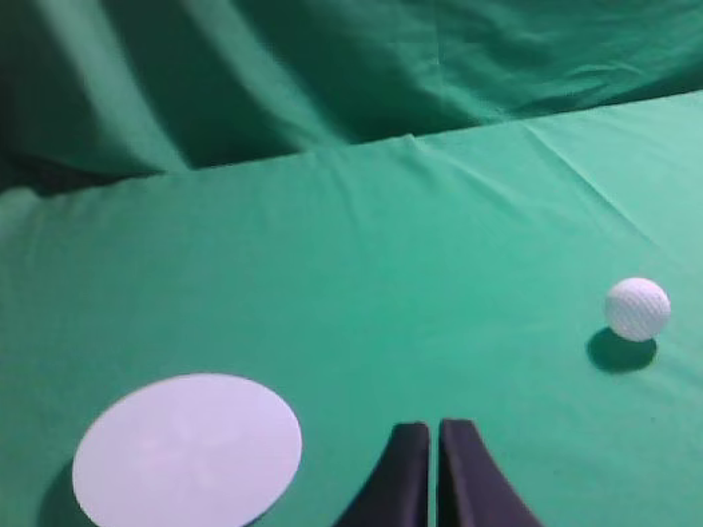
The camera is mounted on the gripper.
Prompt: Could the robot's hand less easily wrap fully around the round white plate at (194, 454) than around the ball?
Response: Yes.

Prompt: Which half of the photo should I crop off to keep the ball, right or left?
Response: Left.

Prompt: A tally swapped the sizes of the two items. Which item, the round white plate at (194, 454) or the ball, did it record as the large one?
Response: The ball.

